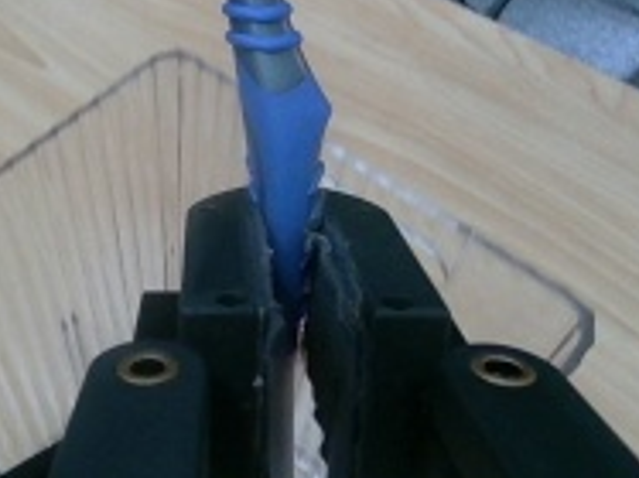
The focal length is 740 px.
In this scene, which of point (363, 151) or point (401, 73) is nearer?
point (363, 151)

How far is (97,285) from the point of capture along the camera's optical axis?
0.19 meters

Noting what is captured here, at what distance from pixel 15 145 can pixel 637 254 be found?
257 mm

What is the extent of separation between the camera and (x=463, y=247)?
14.6 centimetres

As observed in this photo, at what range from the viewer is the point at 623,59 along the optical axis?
1.47 metres

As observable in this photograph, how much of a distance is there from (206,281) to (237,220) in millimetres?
16

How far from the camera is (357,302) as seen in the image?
81mm

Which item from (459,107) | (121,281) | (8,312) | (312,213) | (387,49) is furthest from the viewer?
(387,49)

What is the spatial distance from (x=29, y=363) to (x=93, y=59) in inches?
8.29

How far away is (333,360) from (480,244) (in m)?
0.06

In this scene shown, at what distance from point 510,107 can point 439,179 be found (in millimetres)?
65

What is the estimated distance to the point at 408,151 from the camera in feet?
1.09

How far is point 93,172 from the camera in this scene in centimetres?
17.1

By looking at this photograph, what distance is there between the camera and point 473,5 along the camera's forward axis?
153.8cm

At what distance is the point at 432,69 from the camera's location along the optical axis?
1.230 feet

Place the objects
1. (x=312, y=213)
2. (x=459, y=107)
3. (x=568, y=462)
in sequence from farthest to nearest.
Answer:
(x=459, y=107) → (x=312, y=213) → (x=568, y=462)

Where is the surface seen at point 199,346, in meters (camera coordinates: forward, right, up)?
(0.076, -0.013, -0.011)

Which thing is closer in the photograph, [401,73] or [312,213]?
[312,213]

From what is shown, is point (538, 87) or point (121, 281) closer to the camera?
point (121, 281)

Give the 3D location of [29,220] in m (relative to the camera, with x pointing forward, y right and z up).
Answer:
(0.160, -0.066, 0.004)

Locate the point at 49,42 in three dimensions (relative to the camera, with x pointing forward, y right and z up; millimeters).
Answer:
(352, -135, 98)

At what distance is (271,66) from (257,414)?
0.04m

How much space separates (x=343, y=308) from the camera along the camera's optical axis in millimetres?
83
